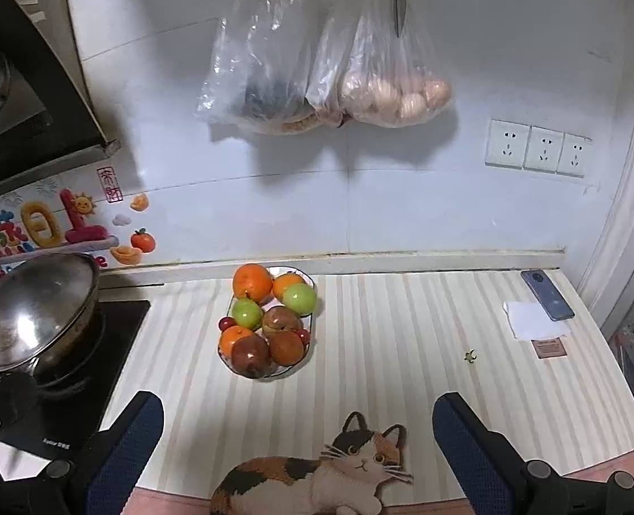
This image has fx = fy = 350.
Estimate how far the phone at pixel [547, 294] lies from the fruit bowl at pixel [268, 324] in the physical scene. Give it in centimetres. about 60.5 cm
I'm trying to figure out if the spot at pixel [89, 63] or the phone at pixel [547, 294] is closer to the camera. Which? the spot at pixel [89, 63]
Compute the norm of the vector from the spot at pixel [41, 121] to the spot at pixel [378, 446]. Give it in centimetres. about 76.4 cm
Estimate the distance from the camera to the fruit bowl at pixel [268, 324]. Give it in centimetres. about 55.8 cm
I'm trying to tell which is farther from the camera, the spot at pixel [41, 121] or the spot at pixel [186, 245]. the spot at pixel [186, 245]
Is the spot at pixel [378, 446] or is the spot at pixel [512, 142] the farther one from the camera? the spot at pixel [512, 142]
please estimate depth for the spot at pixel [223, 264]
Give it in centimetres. about 73.3 cm
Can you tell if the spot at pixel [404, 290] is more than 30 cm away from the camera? yes
